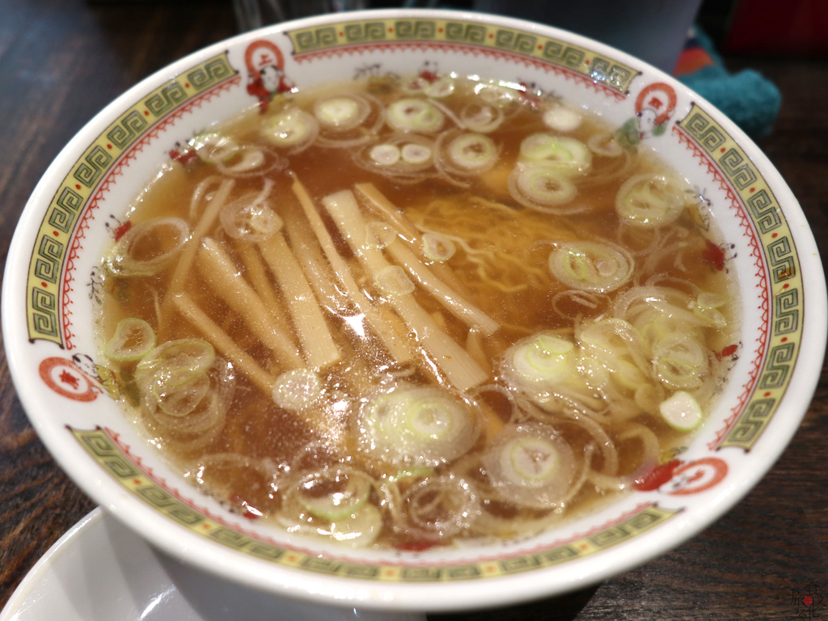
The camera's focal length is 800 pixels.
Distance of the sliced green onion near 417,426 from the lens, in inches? 7.3 inches
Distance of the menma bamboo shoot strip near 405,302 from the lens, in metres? 0.210 metres
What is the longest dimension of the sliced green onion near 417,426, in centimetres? 2.8 centimetres
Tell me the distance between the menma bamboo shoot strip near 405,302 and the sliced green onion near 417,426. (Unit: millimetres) 39 millimetres
